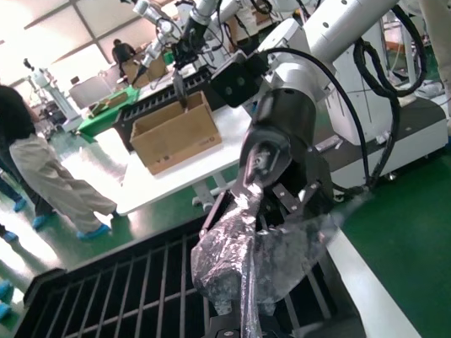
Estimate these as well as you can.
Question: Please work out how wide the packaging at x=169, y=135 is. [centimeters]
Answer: 30.5 centimeters.

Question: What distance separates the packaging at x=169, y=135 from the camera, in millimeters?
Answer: 1218 millimeters.

